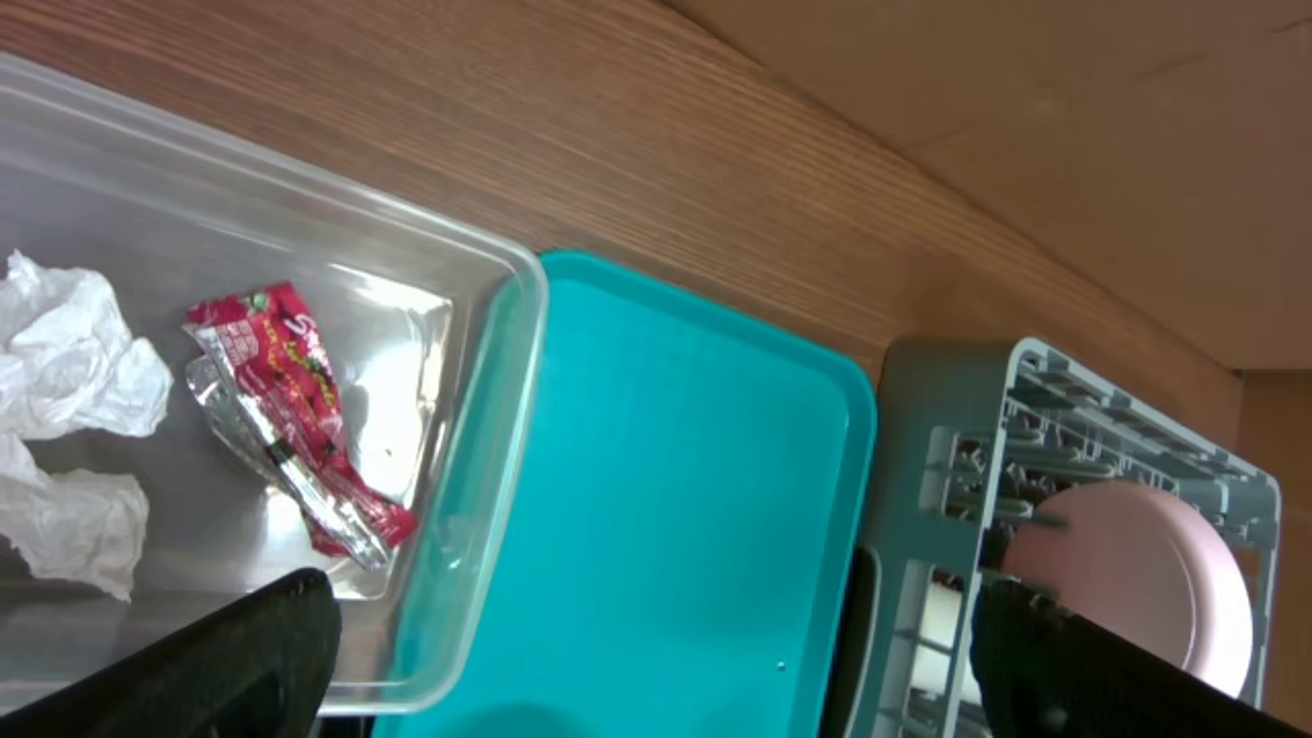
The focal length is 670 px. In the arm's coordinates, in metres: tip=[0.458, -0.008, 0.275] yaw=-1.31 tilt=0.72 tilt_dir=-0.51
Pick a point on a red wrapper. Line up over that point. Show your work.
Red wrapper: at (261, 320)
Going straight down, the gripper lands at: (364, 450)
Gap right in the picture: about -0.047 m
Gap up in the picture: about 0.060 m
Picture right, in the arm's axes = (cos(yaw), sin(yaw)) = (cos(-1.31), sin(-1.31)) = (0.258, -0.966)
Picture up, in the arm's axes = (-sin(yaw), cos(yaw)) = (0.966, 0.258)
Move = gap right * picture right + gap up * picture up = -0.047 * (0.258, -0.966) + 0.060 * (0.966, 0.258) = (0.046, 0.061) m
Goal = tip + move = (0.458, -0.008) + (0.046, 0.061) = (0.504, 0.053) m
Length of the move = sqrt(0.046^2 + 0.061^2) = 0.076 m
Already lined up (within 0.02 m)? 0.076 >= 0.02, so no
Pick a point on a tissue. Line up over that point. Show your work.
Tissue: at (85, 378)
Going straight down, the gripper lands at: (364, 450)
Gap right in the picture: about -0.107 m
Gap up in the picture: about 0.034 m
Picture right, in the arm's axes = (cos(yaw), sin(yaw)) = (cos(-1.31), sin(-1.31)) = (0.258, -0.966)
Picture up, in the arm's axes = (-sin(yaw), cos(yaw)) = (0.966, 0.258)
Move = gap right * picture right + gap up * picture up = -0.107 * (0.258, -0.966) + 0.034 * (0.966, 0.258) = (0.005, 0.112) m
Goal = tip + move = (0.458, -0.008) + (0.005, 0.112) = (0.463, 0.104) m
Length of the move = sqrt(0.005^2 + 0.112^2) = 0.112 m
Already lined up (within 0.02 m)? 0.112 >= 0.02, so no
